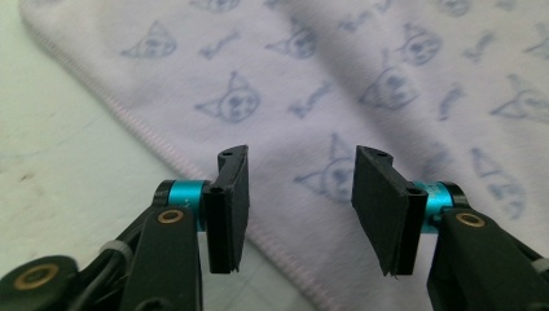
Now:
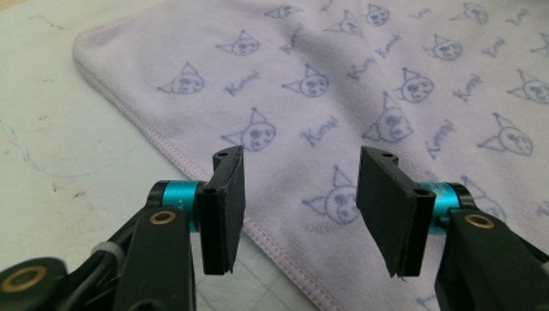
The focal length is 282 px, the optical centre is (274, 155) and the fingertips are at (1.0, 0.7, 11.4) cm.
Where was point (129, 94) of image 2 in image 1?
[88, 60]
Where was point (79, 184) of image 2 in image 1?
[27, 165]
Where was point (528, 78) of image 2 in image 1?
[547, 34]
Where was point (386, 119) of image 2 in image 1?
[387, 81]
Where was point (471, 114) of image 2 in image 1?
[484, 77]
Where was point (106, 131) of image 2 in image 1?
[60, 103]
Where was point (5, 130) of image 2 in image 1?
out of view
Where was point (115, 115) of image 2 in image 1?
[72, 85]
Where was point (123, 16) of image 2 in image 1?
out of view
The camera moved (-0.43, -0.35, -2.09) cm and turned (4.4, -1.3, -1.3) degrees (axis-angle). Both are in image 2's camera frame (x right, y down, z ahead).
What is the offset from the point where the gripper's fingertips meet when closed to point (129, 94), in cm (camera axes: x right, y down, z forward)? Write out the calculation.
Match in image 1: (88, 60)
Lens distortion: small
Corrected for the turn = (88, 60) rotated by (-4.4, 1.3, 1.3) degrees = (103, 81)
Disparity in x = 103 - 129 = -26 px
Pixels from centre = 103 - 274 = -171 px
Depth = (focal length * move right - pixels from centre * move ahead) / disparity = (282 * (-0.43) - (-171) * (-2.09)) / (-26) = (-121.26 - 357.39) / (-26) = -478.65 / (-26) = 18.4 cm
Right of the camera = (x - centre x) * depth / focal length = (129 - 274) * 18.4 / 282 = -9.5 cm
Down from the camera = (y - centre y) * depth / focal length = (94 - 155) * 18.4 / 282 = -4.0 cm
Offset = (right, down, depth) - fingertips = (-9.5, -4.0, 18.4) - (1.0, 0.7, 11.4) = (-10.5, -4.7, 7.0) cm
If I closed now, would that point be between the fingertips? no
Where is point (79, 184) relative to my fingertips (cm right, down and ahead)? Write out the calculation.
Match in image 1: (27, 165)
Lens distortion: small
Corrected for the turn = (27, 165) rotated by (-4.4, 1.3, 1.3) degrees = (37, 181)
Disparity in x = 37 - 79 = -42 px
Pixels from centre = 37 - 274 = -237 px
Depth = (focal length * move right - pixels from centre * move ahead) / disparity = (282 * (-0.43) - (-237) * (-2.09)) / (-42) = (-121.26 - 495.33) / (-42) = -616.59 / (-42) = 14.7 cm
Right of the camera = (x - centre x) * depth / focal length = (79 - 274) * 14.7 / 282 = -10.2 cm
Down from the camera = (y - centre y) * depth / focal length = (184 - 155) * 14.7 / 282 = 1.5 cm
Offset = (right, down, depth) - fingertips = (-10.2, 1.5, 14.7) - (1.0, 0.7, 11.4) = (-11.2, 0.8, 3.3) cm
If I closed now, would that point be between the fingertips? no
